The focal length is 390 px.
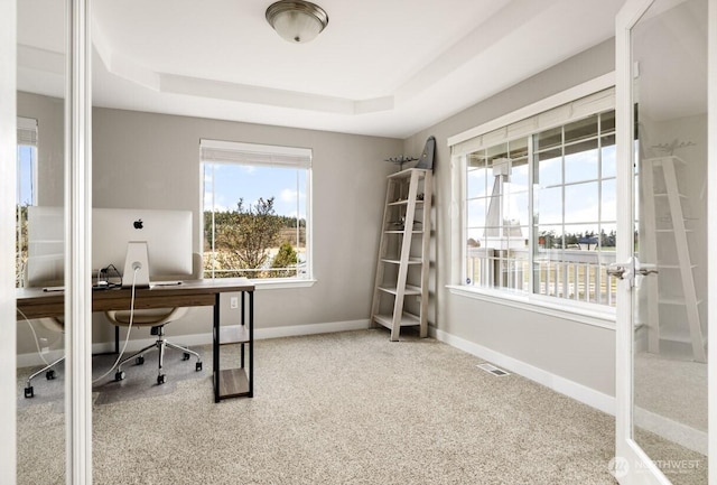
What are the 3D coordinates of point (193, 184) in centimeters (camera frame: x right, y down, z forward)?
(-173, -61, 410)

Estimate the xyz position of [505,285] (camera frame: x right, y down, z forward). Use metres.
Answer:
(1.34, 0.39, 3.57)

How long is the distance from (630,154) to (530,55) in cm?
133

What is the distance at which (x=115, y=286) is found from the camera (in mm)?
2609

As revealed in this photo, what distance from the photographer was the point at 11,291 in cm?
44

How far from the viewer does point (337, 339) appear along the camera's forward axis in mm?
4297

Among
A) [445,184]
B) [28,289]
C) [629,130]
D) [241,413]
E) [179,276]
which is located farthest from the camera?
[445,184]

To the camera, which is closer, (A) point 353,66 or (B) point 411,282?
(A) point 353,66

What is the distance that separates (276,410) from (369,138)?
11.1ft

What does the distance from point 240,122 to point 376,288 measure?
2455 millimetres

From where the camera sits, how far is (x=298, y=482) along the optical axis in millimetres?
1806

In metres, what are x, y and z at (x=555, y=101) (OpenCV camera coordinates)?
(1.42, -1.02, 2.83)

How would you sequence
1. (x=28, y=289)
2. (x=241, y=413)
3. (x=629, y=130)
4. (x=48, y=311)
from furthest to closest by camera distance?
(x=241, y=413) → (x=629, y=130) → (x=48, y=311) → (x=28, y=289)

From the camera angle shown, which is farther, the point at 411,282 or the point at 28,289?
the point at 411,282

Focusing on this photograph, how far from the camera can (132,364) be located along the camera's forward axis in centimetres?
344

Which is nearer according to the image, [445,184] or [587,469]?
[587,469]

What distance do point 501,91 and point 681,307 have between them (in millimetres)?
2480

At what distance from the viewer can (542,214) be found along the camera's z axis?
10.2 feet

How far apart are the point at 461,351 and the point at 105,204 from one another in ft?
12.2

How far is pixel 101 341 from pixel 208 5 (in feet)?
10.4

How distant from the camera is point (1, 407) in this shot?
1.40ft

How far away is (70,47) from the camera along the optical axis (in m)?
1.09

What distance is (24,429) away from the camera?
629 millimetres
